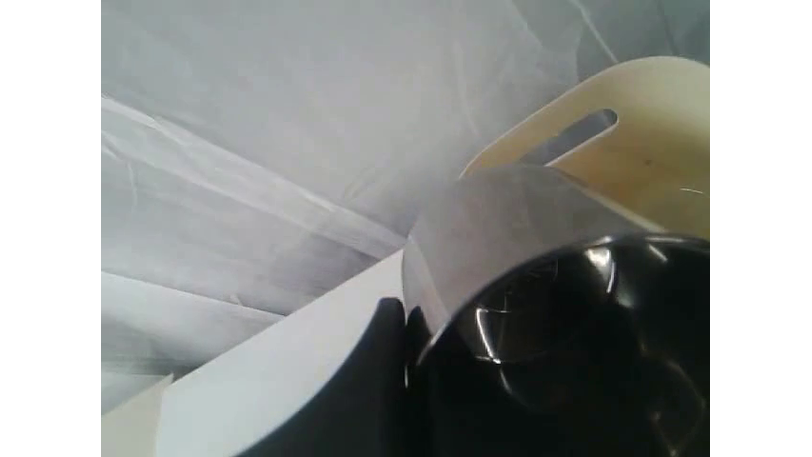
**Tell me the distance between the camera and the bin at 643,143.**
12.9 inches

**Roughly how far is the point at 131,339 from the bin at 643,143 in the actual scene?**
26.4 inches

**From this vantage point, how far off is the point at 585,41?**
17.0 inches

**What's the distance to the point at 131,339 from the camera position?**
25.7 inches

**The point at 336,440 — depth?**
2.4 inches

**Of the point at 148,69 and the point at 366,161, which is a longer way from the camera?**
the point at 366,161

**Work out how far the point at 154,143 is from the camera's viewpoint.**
17.0 inches

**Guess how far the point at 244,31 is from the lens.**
14.5 inches

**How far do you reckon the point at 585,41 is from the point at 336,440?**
17.6 inches

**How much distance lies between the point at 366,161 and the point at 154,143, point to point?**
7.8 inches

